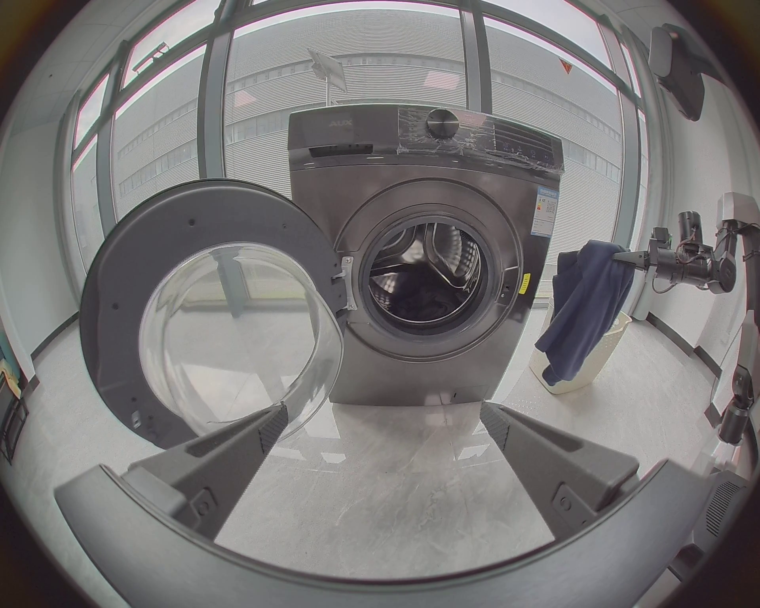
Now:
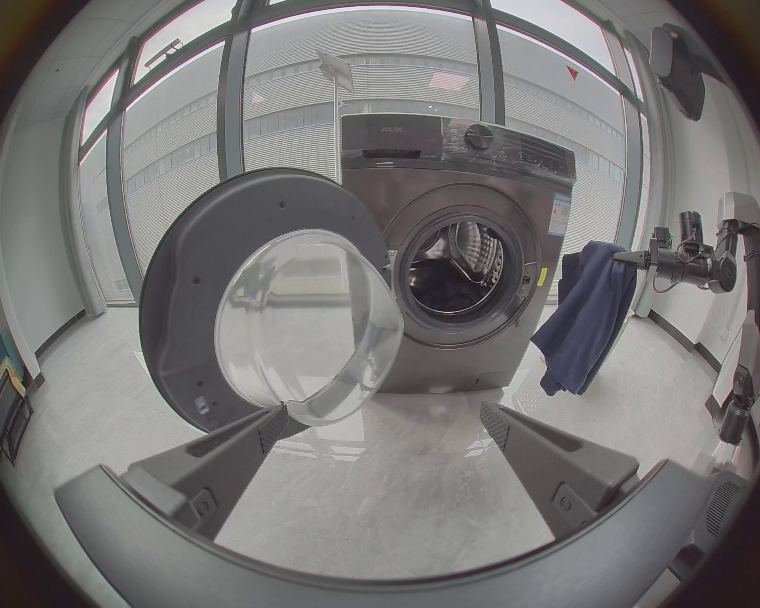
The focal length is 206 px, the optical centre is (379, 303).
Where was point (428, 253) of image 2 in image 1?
[404, 257]
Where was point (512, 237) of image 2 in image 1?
[488, 239]
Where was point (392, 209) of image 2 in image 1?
[344, 211]
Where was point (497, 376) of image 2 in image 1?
[478, 389]
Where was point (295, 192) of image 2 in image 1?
[208, 205]
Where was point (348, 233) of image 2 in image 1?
[279, 243]
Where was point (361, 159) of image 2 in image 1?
[309, 158]
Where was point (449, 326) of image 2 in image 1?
[419, 338]
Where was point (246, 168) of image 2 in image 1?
[228, 170]
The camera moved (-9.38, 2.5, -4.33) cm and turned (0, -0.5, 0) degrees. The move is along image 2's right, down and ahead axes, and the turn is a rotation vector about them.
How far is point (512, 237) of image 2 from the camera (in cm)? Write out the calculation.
In image 1: (488, 239)
Lens distortion: too large to triangulate
Depth by eye ≈ 45.0 cm
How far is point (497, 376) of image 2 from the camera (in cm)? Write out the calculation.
In image 1: (478, 389)
Lens distortion: too large to triangulate
Depth by eye ≈ 67.3 cm
